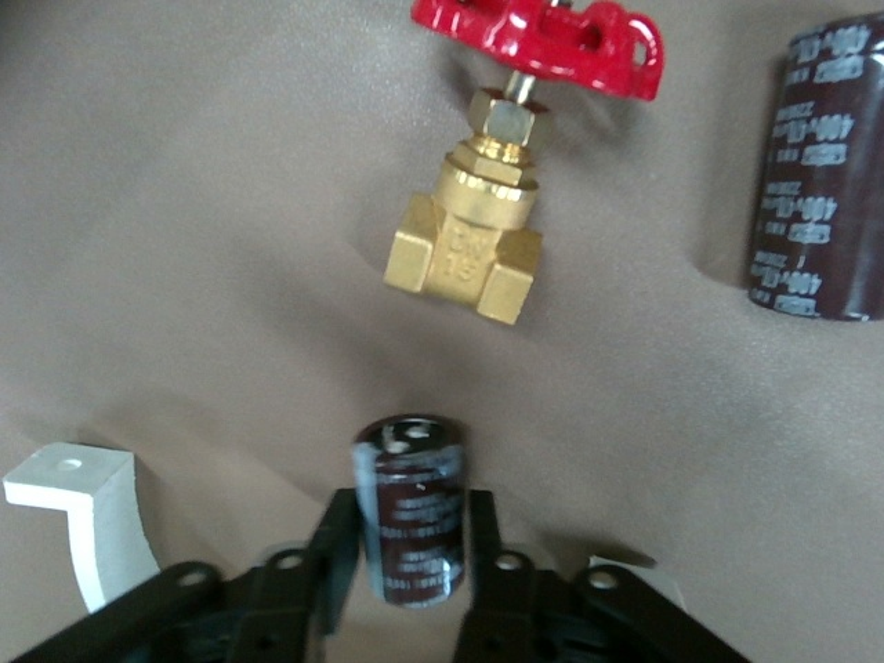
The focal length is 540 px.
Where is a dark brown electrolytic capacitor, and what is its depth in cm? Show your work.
Location: (410, 508)
Endpoints: (405, 415), (420, 606)
Apparent size = sqrt((420 - 405)^2 + (606 - 415)^2) = 192 px
True size ≈ 5.2 cm
Depth = focal length * true size / apparent size = 540 * 5.2 / 192 = 14.6 cm
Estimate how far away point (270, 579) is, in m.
0.11
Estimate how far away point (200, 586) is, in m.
0.11
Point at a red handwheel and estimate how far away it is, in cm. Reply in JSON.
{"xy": [540, 42], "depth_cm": 9.0}
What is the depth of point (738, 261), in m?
0.14
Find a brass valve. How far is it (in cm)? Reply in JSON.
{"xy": [470, 249], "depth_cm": 12.4}
